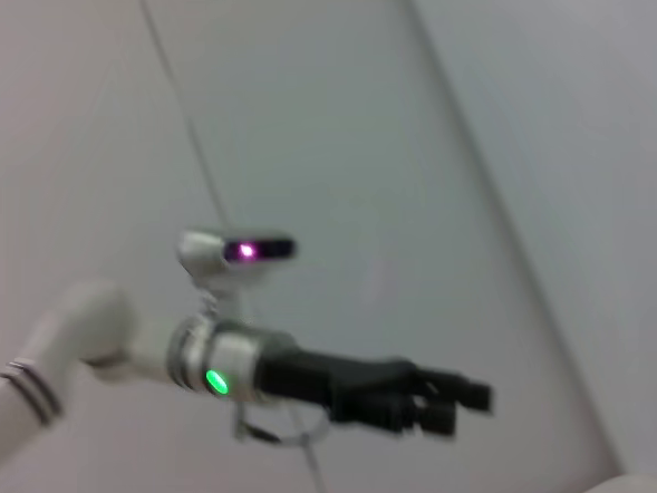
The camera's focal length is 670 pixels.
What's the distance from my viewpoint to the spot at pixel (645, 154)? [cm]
about 64.7 centimetres

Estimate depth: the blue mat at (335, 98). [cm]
no blue mat visible

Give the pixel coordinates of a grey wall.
(506, 141)

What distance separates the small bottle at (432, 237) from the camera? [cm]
not visible

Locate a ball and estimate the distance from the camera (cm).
not visible

